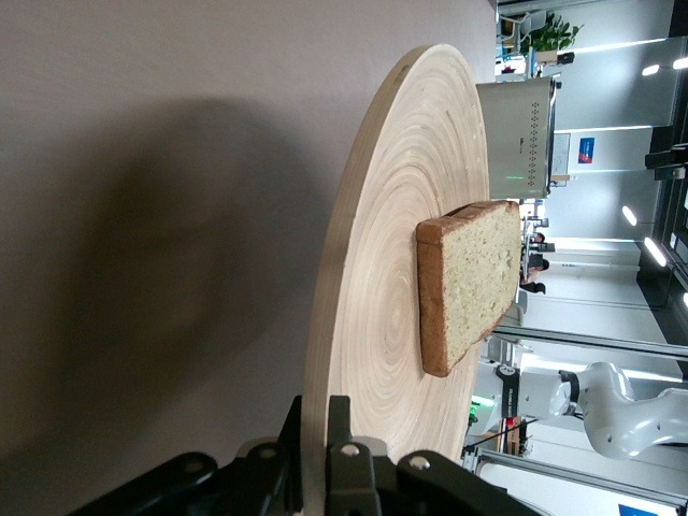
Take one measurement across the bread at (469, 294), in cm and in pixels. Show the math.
True size ≈ 10.7 cm
Endpoints: (467, 206), (471, 345)
Size in pixels = √((471 - 467)² + (345 - 206)²) = 139 px
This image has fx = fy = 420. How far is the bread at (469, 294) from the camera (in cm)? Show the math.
Depth = focal length · true size / size in pixels = 420 · 10.7 / 139 = 32.3 cm
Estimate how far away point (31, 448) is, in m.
0.14
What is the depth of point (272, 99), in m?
0.26
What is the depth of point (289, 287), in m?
0.29
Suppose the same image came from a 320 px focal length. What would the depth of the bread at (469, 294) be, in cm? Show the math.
Depth = focal length · true size / size in pixels = 320 · 10.7 / 139 = 24.6 cm
